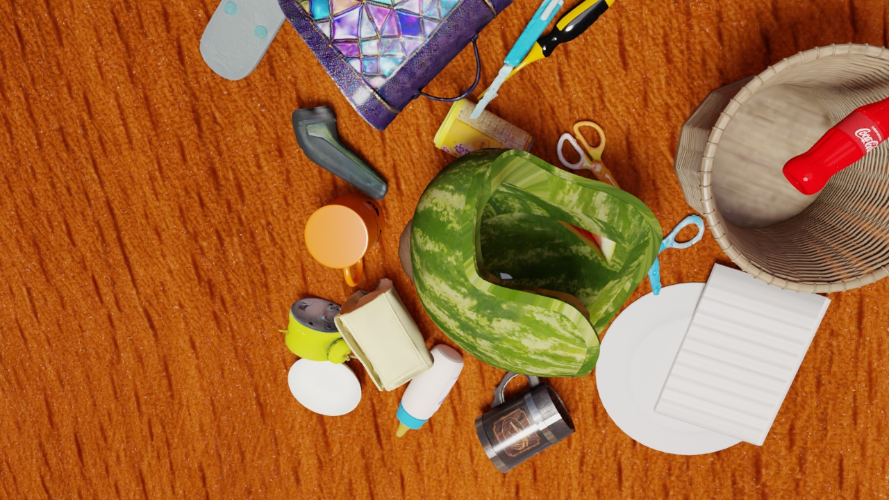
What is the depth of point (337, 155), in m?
0.77
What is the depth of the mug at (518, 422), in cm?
84.4
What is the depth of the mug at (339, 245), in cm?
79.8
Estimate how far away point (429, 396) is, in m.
0.84
